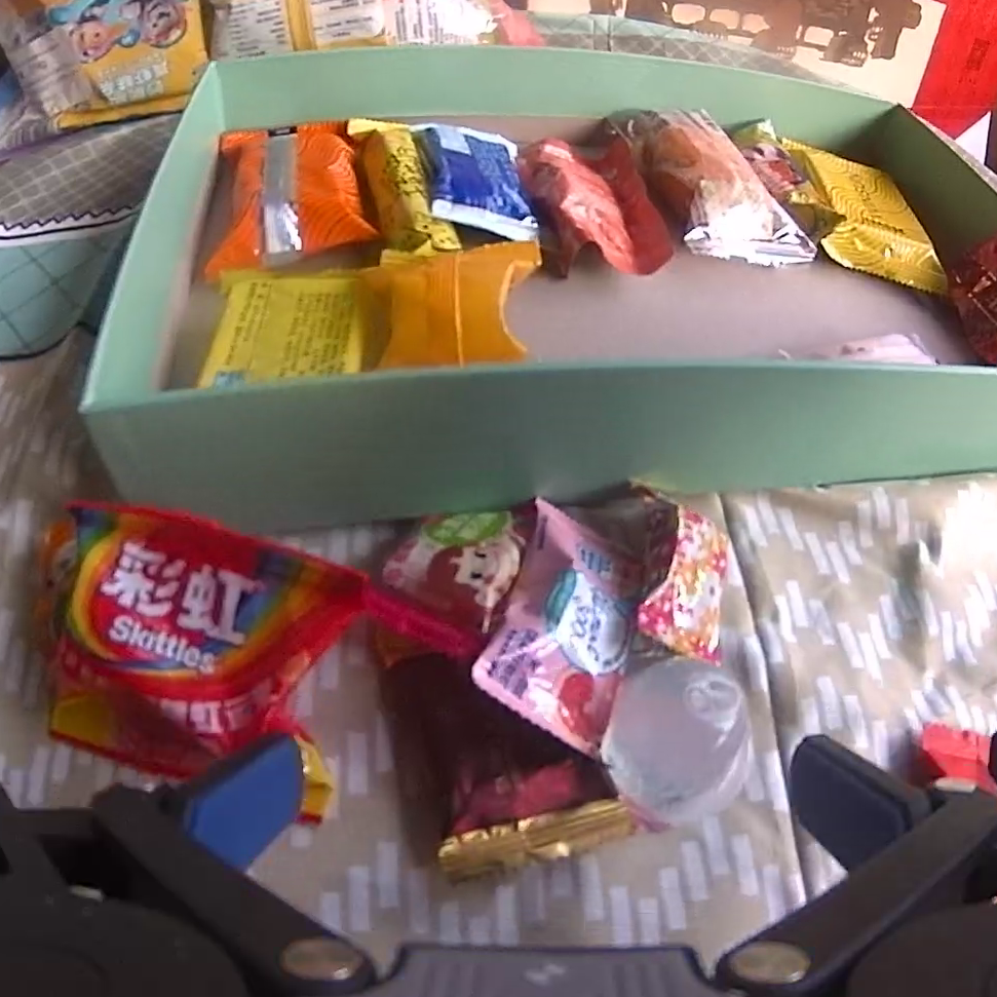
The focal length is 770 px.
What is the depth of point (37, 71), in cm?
30.1
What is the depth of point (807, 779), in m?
0.12
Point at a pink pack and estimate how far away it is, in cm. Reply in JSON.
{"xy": [555, 662], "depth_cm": 18.8}
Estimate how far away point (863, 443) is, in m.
0.23
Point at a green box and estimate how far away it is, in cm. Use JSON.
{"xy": [299, 453], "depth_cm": 18.7}
